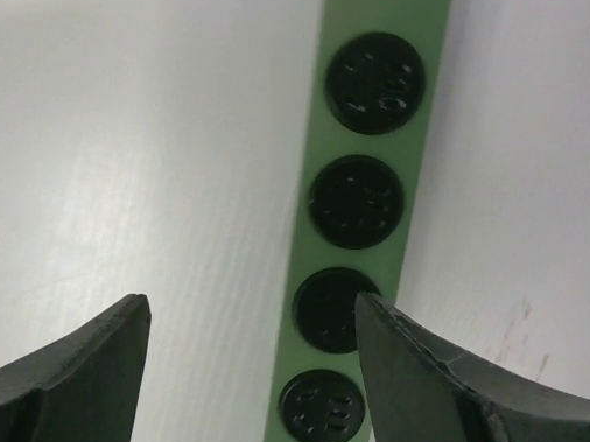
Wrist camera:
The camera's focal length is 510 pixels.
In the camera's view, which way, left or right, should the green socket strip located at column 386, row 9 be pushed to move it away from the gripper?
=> right
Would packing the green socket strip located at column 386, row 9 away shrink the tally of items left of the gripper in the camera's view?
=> no
